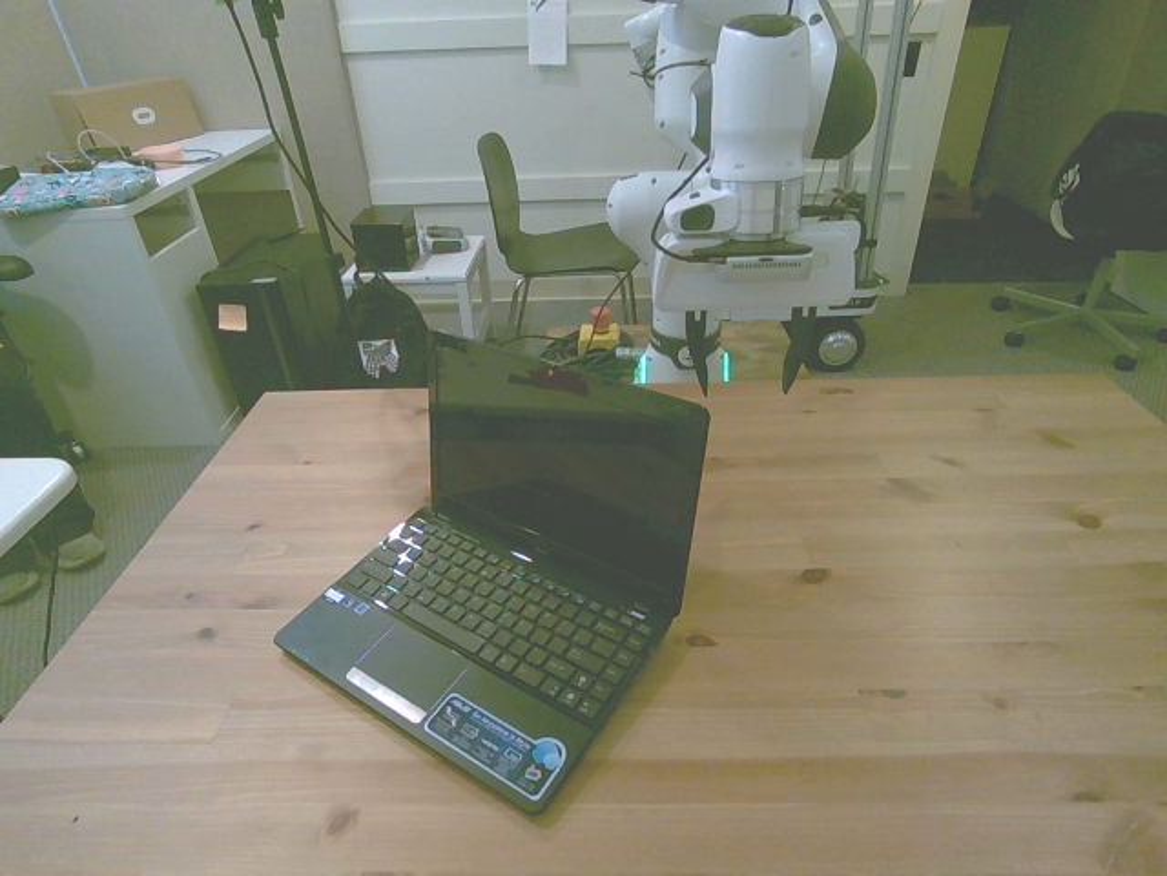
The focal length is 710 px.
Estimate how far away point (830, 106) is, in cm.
67.5
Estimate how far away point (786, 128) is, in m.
0.609
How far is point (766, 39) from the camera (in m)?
0.584
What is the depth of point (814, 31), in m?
0.727
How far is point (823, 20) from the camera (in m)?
0.730
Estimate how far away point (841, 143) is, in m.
0.697
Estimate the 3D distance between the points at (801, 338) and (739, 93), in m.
0.243
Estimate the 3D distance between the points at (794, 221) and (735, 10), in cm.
31.3
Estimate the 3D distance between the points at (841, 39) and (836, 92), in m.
0.089
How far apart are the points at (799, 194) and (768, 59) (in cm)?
11.7
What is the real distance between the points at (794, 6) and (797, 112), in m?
0.231
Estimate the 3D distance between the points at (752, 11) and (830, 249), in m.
0.317
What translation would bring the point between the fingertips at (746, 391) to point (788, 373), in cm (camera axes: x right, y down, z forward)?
3.9, -1.8, -2.3
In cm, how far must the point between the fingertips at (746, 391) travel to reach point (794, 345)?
7.0
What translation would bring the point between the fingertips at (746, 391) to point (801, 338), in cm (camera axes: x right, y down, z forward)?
4.6, -5.1, -4.1
